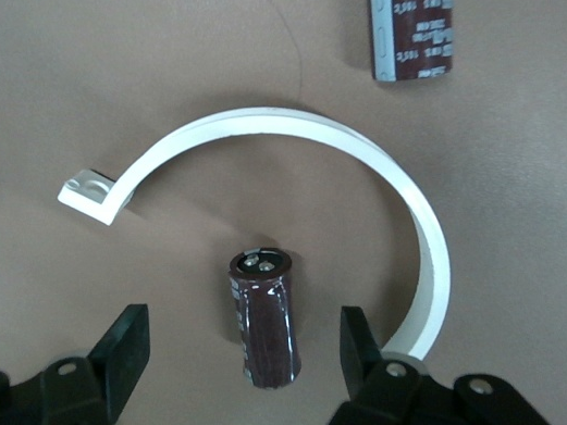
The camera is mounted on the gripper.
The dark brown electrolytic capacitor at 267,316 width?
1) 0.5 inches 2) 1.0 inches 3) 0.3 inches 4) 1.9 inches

2

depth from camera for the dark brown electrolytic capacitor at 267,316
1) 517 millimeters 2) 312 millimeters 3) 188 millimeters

3

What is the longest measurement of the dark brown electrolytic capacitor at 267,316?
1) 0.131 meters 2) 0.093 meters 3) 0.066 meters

3

